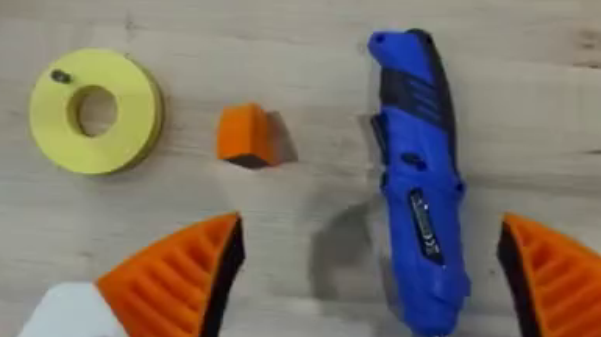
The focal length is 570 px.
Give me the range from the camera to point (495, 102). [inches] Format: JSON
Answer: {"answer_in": 15.8}
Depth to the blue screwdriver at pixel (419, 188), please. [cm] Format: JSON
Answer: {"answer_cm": 36.5}
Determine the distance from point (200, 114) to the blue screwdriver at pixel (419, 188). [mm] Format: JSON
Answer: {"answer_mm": 170}
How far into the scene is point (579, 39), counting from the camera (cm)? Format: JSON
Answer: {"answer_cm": 39.8}
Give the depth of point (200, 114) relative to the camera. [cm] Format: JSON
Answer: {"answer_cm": 42.8}
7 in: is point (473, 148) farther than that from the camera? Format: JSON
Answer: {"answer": true}
